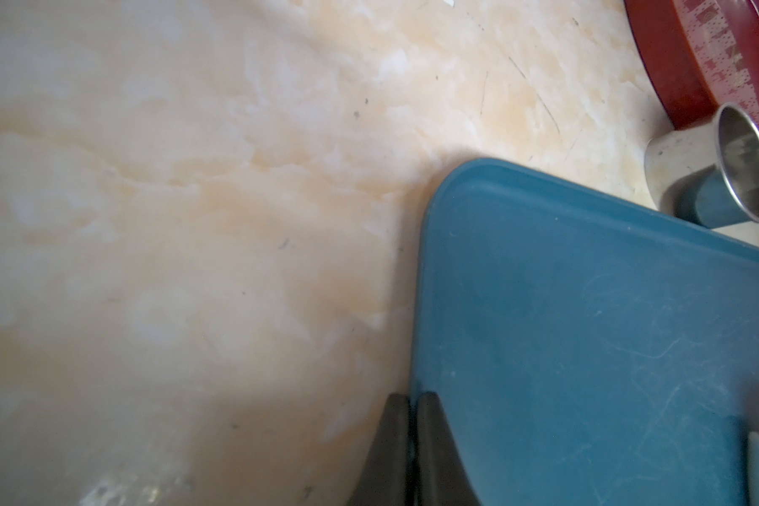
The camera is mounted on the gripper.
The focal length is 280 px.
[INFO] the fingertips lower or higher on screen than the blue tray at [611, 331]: lower
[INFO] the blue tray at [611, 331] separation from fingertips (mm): 108
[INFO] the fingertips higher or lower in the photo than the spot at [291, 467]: higher
